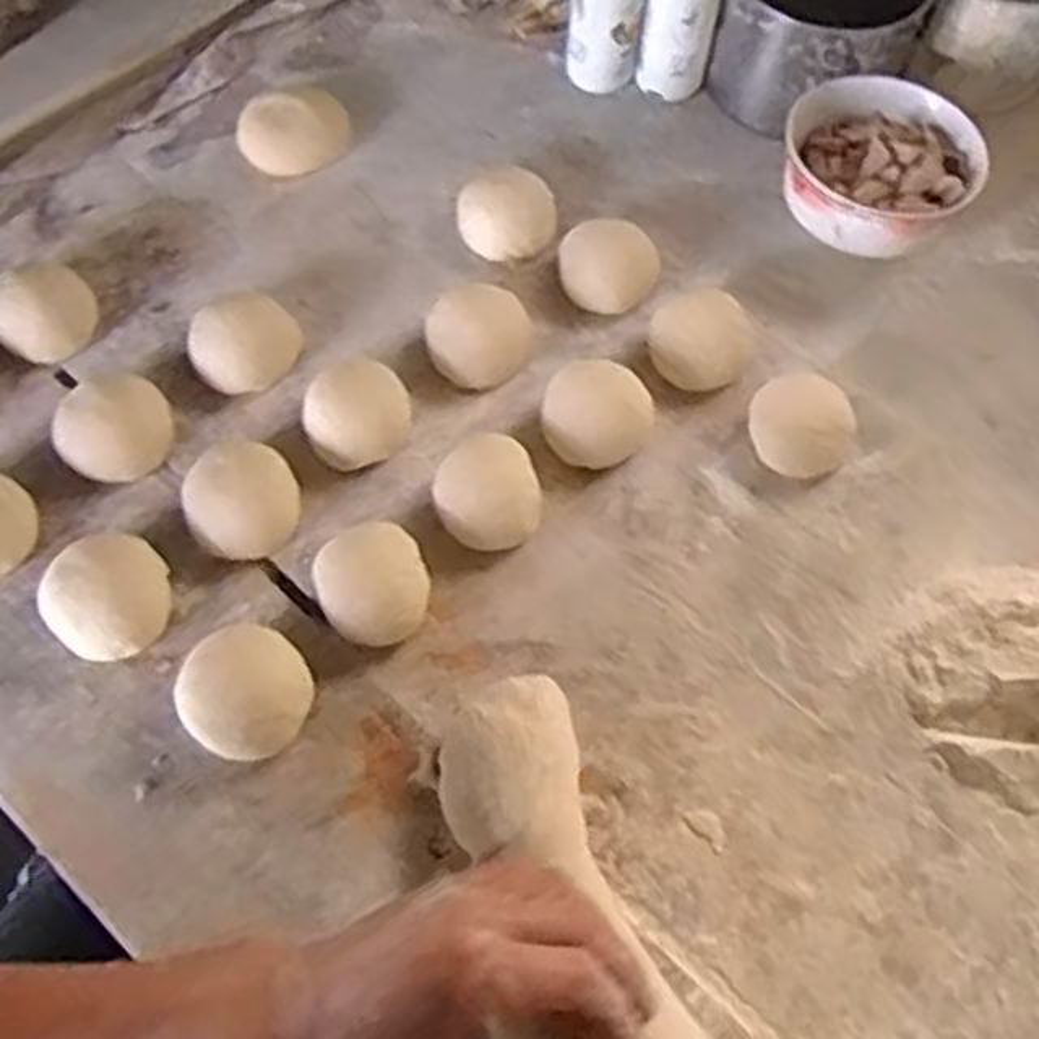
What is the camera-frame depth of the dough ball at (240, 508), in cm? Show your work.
Opposite edges: (180, 499), (301, 499)
True span across the line of sight ≈ 6.6 cm
Apparent span = 301 − 180 = 121 px
Focal length ≈ 1090 px
Distance from the camera = focal length × true span ÷ apparent span = 1090 × 6.6 ÷ 121 = 59.5 cm
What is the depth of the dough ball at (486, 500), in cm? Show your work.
Opposite edges: (486, 432), (486, 552)
True span across the line of sight ≈ 6.7 cm
Apparent span = 552 − 432 = 120 px
Distance from the camera = focal length × true span ÷ apparent span = 1090 × 6.7 ÷ 120 = 60.9 cm
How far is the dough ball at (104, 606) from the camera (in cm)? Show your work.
Opposite edges: (36, 599), (173, 600)
True span across the line of sight ≈ 7.1 cm
Apparent span = √((173 − 36)² + (600 − 599)²) = 137 px
Distance from the camera = focal length × true span ÷ apparent span = 1090 × 7.1 ÷ 137 = 56.5 cm
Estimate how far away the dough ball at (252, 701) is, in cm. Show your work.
Opposite edges: (172, 692), (315, 692)
True span across the line of sight ≈ 7.2 cm
Apparent span = 315 − 172 = 143 px
Distance from the camera = focal length × true span ÷ apparent span = 1090 × 7.2 ÷ 143 = 54.9 cm
